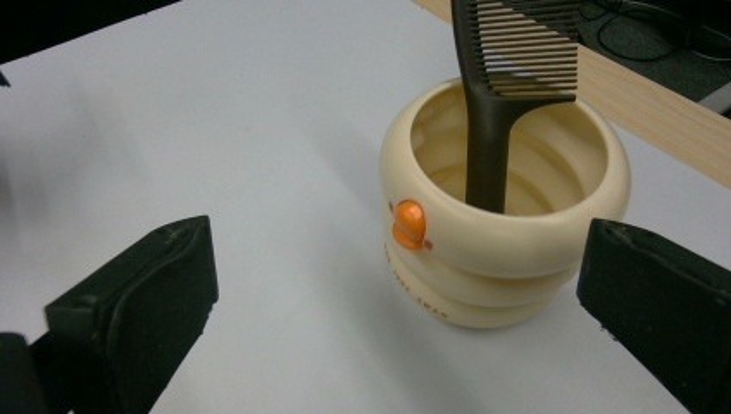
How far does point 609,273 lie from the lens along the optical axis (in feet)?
0.263

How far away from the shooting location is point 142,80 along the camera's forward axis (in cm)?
36.1

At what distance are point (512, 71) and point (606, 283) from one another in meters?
0.113

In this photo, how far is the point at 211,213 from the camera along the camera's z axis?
266mm

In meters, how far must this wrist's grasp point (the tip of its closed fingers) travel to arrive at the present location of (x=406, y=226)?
0.033

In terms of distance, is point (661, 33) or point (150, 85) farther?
point (661, 33)

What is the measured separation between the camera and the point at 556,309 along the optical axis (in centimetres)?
20.9

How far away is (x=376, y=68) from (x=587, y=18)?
5.082ft

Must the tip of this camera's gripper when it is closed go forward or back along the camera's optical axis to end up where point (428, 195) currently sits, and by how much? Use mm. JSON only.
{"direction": "forward", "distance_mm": 29}

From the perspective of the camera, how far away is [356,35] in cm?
37.7

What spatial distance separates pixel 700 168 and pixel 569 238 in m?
0.237

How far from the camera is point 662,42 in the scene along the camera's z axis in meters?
1.353

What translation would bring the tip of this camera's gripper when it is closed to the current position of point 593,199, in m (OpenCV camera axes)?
(0.074, -0.009, 0.023)

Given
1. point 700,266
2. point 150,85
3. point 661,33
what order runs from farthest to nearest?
1. point 661,33
2. point 150,85
3. point 700,266

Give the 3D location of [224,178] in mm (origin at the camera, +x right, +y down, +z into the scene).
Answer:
(-106, -21, 284)

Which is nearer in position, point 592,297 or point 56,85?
point 592,297

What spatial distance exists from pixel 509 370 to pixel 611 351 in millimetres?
55

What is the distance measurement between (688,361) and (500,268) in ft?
0.255

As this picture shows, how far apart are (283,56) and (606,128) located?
302 millimetres

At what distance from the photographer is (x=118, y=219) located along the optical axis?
269 millimetres

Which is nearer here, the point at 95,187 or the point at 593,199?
the point at 593,199

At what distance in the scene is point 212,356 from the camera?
210mm

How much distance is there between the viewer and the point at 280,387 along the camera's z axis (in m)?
0.198

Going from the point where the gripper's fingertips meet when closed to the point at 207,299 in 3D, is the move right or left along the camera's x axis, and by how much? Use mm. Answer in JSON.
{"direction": "left", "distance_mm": 43}

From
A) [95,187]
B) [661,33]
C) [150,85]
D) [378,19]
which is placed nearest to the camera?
[95,187]

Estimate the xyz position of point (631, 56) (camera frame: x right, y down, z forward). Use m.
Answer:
(0.951, -0.535, 1.324)

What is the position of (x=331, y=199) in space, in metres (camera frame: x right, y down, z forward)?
(-0.023, -0.005, 0.265)
